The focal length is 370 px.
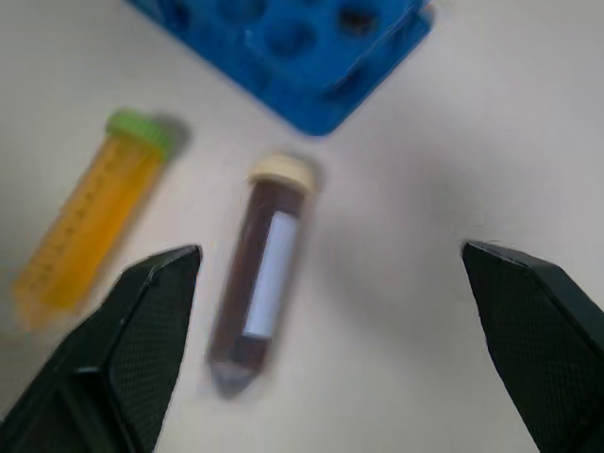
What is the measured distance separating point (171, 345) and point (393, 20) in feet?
0.664

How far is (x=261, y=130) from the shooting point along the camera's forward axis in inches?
8.91

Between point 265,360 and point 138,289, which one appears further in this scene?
point 265,360

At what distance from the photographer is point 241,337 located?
164 millimetres

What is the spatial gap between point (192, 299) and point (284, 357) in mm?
105

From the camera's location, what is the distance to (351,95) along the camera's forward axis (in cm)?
22.2

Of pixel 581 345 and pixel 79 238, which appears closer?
pixel 581 345

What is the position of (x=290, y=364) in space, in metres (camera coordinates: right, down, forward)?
(-0.003, 0.068, 0.182)

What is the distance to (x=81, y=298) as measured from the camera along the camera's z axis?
18.4cm

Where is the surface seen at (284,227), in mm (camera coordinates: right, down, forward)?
(-6, 1, 182)

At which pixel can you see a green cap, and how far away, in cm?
(139,127), 19.0 cm

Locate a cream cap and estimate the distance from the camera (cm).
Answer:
(282, 171), 18.6 cm

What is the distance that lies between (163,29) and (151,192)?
11.6 centimetres

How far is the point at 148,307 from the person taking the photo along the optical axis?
0.068 m

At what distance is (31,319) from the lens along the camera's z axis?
17.5 cm

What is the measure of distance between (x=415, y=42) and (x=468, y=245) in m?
0.198

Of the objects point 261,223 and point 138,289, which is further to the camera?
point 261,223

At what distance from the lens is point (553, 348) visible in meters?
0.065

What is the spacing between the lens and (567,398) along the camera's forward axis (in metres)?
0.062
